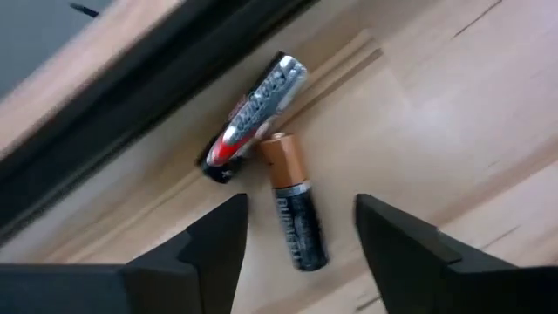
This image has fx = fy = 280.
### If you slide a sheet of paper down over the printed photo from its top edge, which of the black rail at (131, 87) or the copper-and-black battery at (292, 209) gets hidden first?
The black rail

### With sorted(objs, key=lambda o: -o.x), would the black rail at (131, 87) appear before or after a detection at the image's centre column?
After

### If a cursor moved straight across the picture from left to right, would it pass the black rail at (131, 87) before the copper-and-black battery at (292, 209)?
Yes

